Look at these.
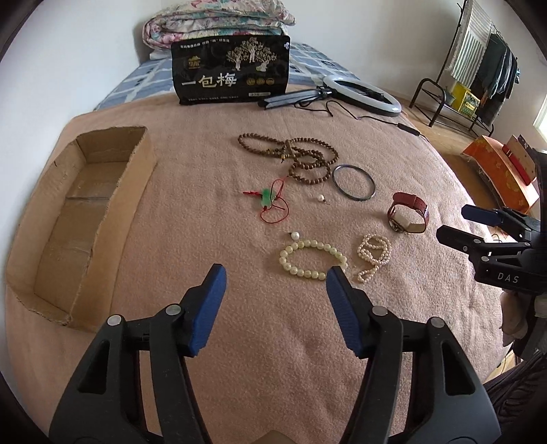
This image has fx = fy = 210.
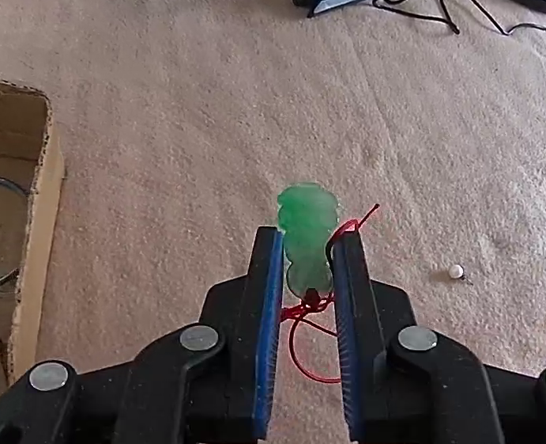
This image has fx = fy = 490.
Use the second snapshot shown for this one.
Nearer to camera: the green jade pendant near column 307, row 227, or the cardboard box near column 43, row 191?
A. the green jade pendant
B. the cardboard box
A
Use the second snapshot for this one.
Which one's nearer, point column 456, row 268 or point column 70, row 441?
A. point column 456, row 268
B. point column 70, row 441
B
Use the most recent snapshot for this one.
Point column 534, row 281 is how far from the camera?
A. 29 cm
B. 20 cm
A
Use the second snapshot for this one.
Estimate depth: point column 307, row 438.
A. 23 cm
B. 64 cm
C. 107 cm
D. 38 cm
A
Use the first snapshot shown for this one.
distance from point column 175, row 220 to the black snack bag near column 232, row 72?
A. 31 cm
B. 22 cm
A
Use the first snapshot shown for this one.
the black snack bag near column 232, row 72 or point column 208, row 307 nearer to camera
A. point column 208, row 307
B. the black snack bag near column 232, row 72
A
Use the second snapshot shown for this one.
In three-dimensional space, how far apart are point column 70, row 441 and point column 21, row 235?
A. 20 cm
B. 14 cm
A
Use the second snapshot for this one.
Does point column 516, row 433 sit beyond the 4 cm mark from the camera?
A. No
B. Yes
B
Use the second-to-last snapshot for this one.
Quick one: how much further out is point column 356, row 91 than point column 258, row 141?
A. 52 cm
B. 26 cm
B
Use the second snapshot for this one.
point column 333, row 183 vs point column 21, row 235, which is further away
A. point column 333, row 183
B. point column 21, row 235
A
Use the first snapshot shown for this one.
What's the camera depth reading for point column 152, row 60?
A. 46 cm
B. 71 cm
B
